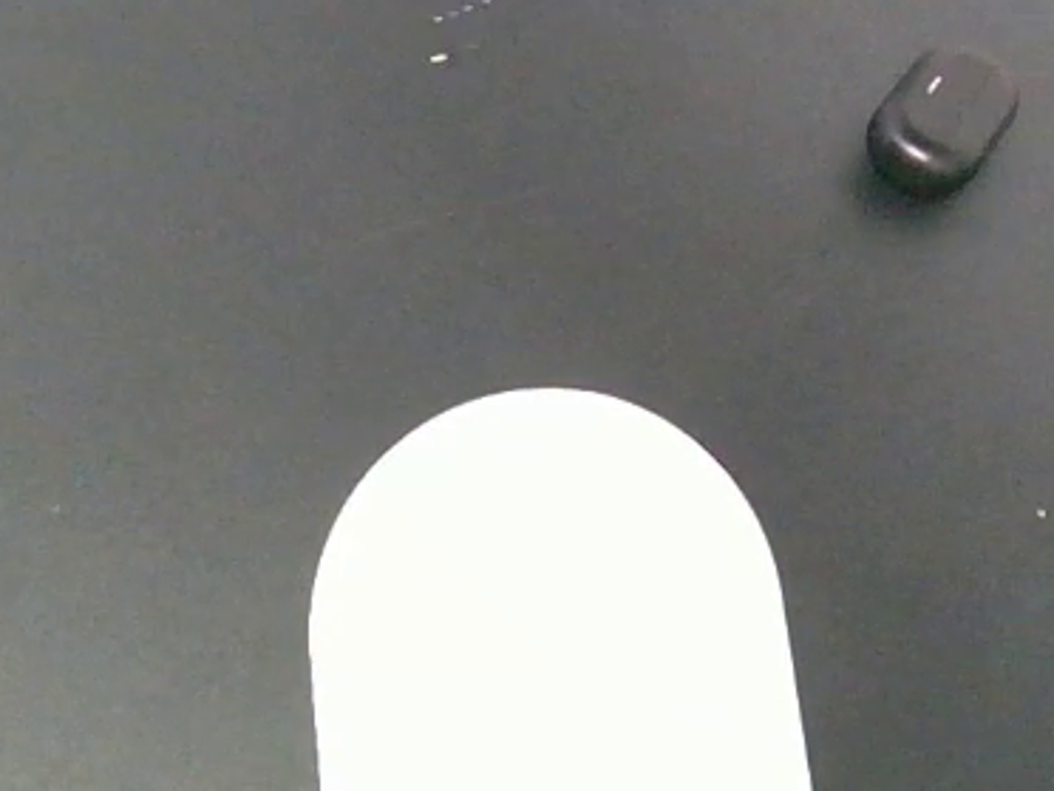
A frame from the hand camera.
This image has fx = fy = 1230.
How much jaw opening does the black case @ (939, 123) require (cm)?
Approx. 3.9 centimetres
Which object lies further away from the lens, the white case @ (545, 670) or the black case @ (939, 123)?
The black case
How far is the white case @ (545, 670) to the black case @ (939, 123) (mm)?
Approx. 339 millimetres
